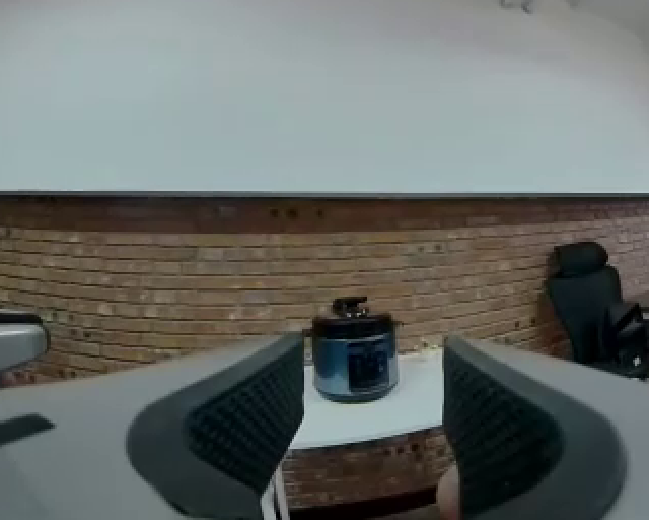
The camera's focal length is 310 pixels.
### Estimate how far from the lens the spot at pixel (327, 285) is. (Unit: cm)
roughly 129.1 centimetres

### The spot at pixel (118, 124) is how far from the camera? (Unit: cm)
roughly 111.5 centimetres

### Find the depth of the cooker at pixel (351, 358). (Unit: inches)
roughly 31.9 inches

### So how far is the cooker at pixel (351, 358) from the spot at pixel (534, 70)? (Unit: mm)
roughly 1863 millimetres

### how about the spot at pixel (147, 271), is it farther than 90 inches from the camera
no

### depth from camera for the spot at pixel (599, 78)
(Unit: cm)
roughly 138.8 centimetres

